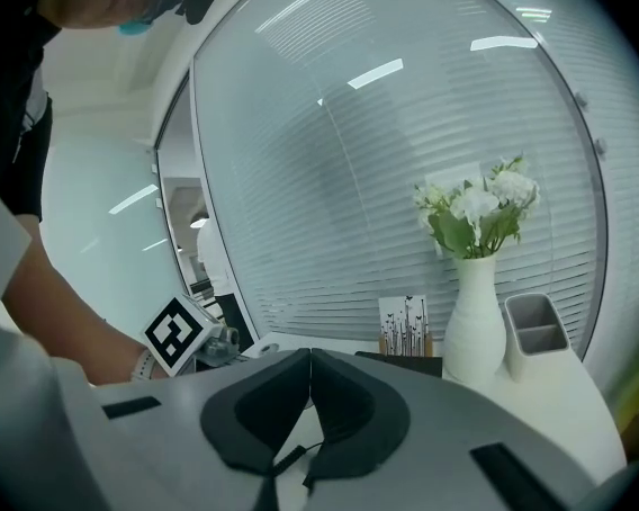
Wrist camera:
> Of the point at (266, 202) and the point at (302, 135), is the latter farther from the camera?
no
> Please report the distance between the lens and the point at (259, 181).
0.471 metres
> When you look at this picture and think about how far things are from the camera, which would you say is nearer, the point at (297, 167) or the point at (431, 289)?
the point at (431, 289)
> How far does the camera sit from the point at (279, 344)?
0.481 metres
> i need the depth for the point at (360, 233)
0.371 metres
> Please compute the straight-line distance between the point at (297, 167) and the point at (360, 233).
0.230 metres
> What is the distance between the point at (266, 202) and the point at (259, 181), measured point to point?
0.068 metres
